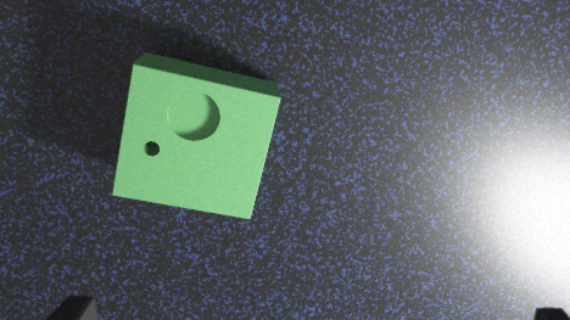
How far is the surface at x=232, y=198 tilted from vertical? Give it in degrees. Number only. 90
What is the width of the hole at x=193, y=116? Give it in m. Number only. 0.03
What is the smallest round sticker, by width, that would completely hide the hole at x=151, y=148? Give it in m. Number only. 0.01
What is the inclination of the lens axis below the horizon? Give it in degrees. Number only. 68
